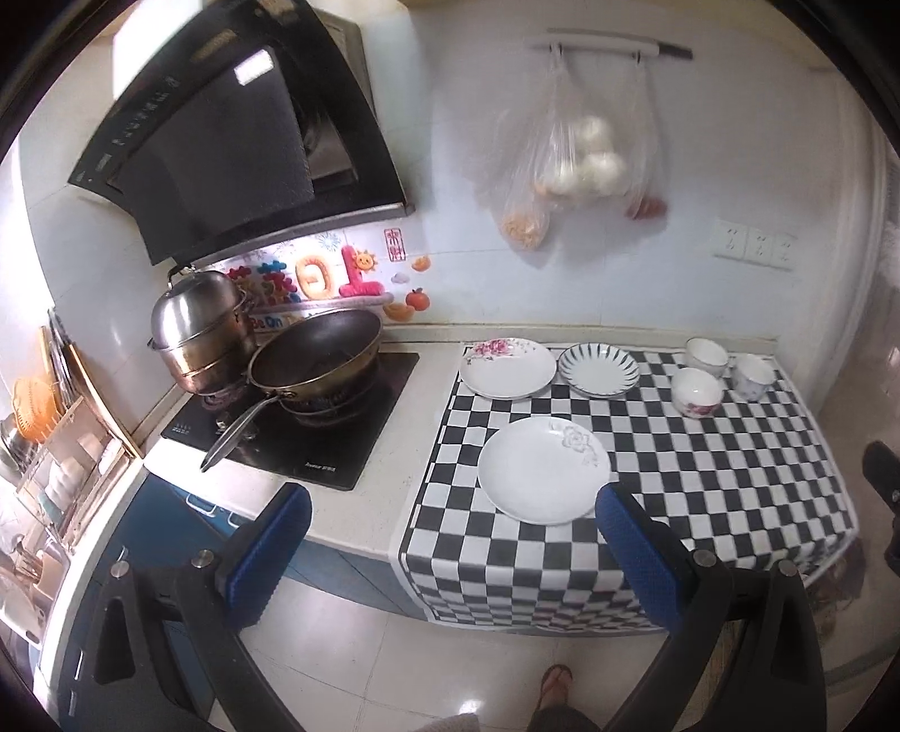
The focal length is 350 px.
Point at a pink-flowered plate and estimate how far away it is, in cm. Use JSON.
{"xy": [505, 367], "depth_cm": 78.4}
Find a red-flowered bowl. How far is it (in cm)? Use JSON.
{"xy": [697, 393], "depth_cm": 56.1}
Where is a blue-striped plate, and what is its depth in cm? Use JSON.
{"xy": [600, 370], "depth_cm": 72.7}
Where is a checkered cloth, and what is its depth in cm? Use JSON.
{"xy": [730, 479], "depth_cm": 45.6}
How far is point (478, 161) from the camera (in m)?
0.58
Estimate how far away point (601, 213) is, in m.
0.61
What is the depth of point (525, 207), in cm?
61.2
